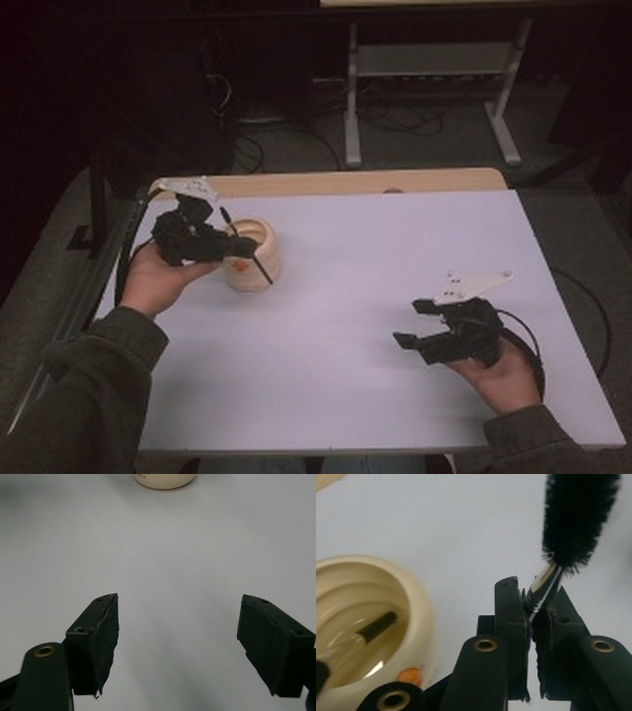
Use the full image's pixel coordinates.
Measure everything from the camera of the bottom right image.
The depth of the makeup brush at (316, 663) is 0.143 metres.
From where the picture was taken, the spot at pixel (393, 552) is about 0.310 metres away.
The distance from the makeup brush at (316, 663) to the cream ribbed cup at (342, 622) is 0.104 metres.
